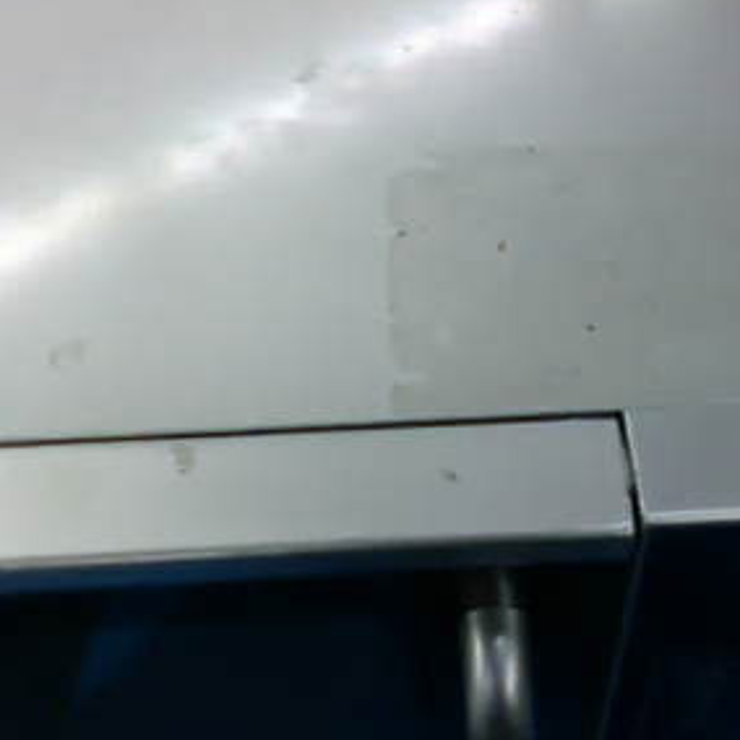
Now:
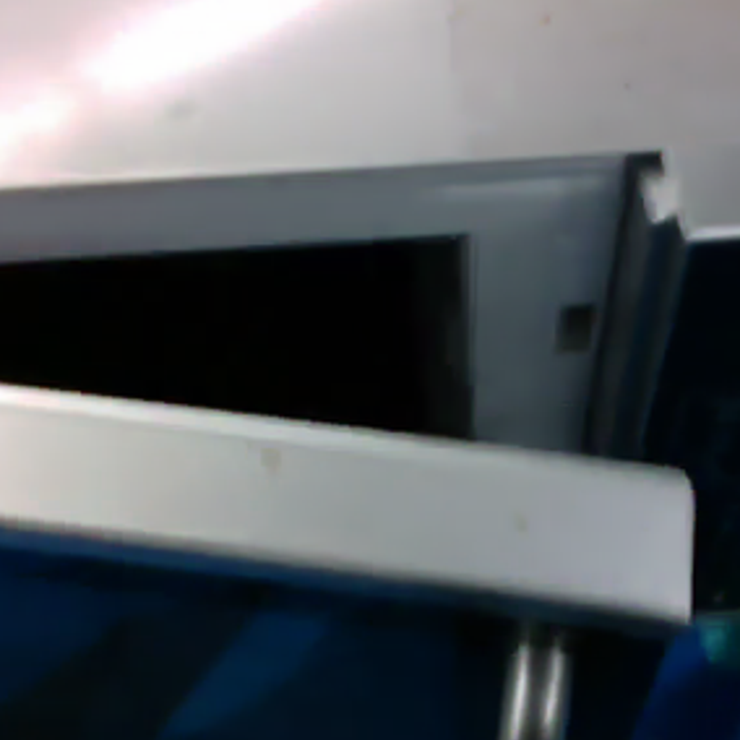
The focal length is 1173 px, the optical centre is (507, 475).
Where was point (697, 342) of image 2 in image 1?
[667, 614]
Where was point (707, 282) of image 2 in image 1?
[677, 560]
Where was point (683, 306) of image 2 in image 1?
[648, 581]
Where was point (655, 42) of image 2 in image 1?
[625, 274]
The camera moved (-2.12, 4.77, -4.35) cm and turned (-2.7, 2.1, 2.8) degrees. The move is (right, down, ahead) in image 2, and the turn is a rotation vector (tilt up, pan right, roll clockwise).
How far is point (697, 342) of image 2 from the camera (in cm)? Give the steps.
Match in image 1: (667, 614)
Lens distortion: small
With the camera's turn undone = (667, 614) rotated by (2.7, -2.1, -2.8) degrees = (628, 551)
Parallax in y = 551 - 342 = 209 px
Pixels from centre = 551 - 475 = 76 px
Depth = (focal length × move down - pixels from centre × move ahead) / parallax = (1173 × 4.77 - 76 × (-4.35)) / 209 = (5595.21 - (-330.6)) / 209 = 5925.81 / 209 = 28.4 cm
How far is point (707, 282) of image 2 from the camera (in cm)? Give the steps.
Match in image 1: (677, 560)
Lens distortion: small
With the camera's turn undone = (677, 560) rotated by (2.7, -2.1, -2.8) degrees = (636, 497)
Parallax in y = 497 - 282 = 215 px
Pixels from centre = 497 - 475 = 22 px
Depth = (focal length × move down - pixels from centre × move ahead) / parallax = (1173 × 4.77 - 22 × (-4.35)) / 215 = (5595.21 - (-95.7)) / 215 = 5690.91 / 215 = 26.5 cm
